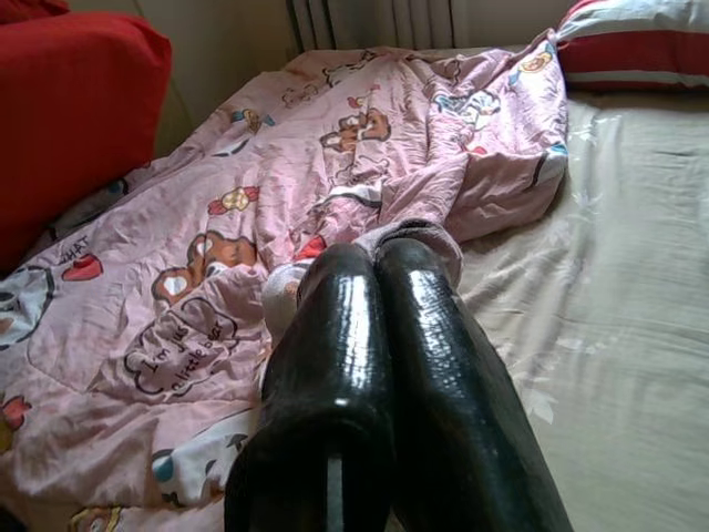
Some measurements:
### What's the range from the camera to the surface at column 246, row 224? Reply in plain English.
Judging by eye, the surface at column 246, row 224 is 78.2 cm from the camera.

### Are the camera and the surface at column 596, row 248 more than 100 cm apart?
no

### What's the camera depth reading for the surface at column 94, row 459? Reply in plain English.
The range from the camera to the surface at column 94, row 459 is 50.8 cm.

